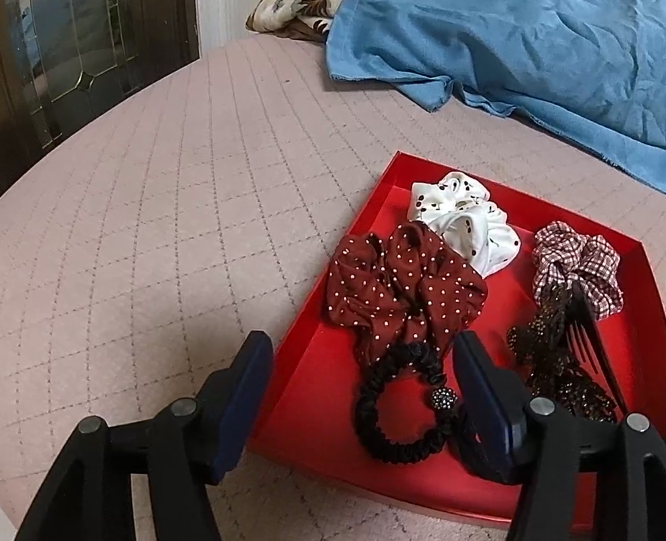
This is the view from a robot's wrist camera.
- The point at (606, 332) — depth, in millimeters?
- 191 mm
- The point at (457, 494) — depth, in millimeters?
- 131 mm
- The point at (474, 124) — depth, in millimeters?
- 399 mm
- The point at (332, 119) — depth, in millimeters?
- 375 mm
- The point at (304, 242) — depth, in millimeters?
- 241 mm
